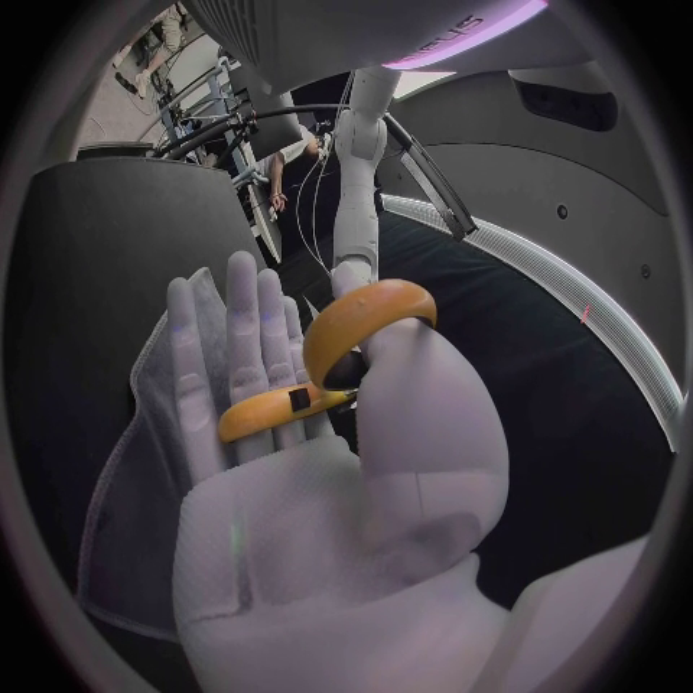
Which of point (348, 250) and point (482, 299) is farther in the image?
point (482, 299)

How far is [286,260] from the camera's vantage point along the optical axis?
2.410m

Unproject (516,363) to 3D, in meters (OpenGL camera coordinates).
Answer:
(0.994, -0.076, -0.843)

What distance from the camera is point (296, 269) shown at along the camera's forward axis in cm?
215.3

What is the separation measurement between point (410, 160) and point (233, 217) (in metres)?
0.662

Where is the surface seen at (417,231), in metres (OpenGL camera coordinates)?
(0.897, 1.083, -2.040)

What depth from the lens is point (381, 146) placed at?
36.0cm

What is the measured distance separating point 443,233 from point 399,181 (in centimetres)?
81.2

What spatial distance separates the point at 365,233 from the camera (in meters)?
0.382

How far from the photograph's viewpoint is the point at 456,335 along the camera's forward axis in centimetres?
112.9

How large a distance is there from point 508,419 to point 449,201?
0.855m

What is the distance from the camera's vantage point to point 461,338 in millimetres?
1103

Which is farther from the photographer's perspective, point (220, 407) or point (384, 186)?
point (384, 186)

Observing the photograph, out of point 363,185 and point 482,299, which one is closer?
point 363,185

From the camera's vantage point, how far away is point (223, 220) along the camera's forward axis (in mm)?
350

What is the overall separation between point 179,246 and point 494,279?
1831 millimetres

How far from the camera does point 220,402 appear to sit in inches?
7.45

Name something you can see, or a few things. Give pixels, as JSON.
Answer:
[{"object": "yellow handles", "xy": [340, 363]}]
